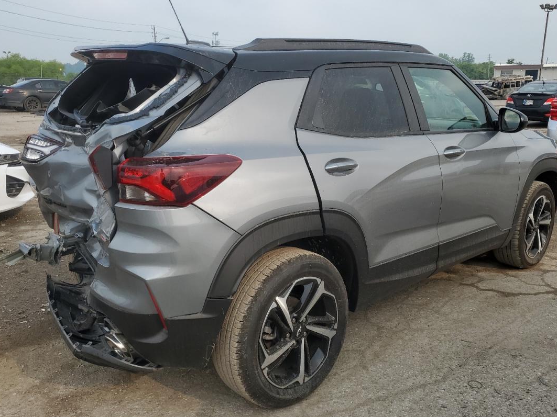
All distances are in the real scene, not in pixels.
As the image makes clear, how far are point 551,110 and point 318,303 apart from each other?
23.0 feet

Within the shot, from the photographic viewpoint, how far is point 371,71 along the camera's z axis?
3.09 metres

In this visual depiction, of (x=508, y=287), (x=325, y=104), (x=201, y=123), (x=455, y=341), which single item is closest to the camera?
(x=201, y=123)

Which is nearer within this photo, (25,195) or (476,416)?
(476,416)

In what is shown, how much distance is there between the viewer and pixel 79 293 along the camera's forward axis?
2.72 m

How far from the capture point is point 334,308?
2.76 metres

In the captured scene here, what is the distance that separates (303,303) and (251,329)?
0.36m

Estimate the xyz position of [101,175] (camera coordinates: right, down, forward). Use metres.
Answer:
(-0.77, -0.14, 2.34)

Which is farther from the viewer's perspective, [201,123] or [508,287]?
[508,287]

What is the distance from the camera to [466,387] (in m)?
2.81

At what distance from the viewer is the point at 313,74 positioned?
2.77 m

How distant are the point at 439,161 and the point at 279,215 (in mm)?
1315

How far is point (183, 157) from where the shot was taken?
2230 mm

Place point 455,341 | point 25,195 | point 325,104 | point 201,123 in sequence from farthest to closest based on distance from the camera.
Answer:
point 25,195, point 455,341, point 325,104, point 201,123

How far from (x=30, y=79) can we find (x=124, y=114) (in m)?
23.3

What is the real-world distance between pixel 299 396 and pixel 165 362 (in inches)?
28.2

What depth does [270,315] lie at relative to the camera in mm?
2496

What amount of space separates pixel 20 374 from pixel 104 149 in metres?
1.53

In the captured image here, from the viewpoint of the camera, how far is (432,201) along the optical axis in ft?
10.5

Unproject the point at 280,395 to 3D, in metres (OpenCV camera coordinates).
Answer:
(0.01, 0.90, 2.58)

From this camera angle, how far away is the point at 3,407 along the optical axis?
268 centimetres

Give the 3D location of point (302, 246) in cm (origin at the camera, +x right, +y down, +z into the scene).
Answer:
(13, 20, 280)

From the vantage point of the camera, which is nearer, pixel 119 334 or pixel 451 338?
pixel 119 334
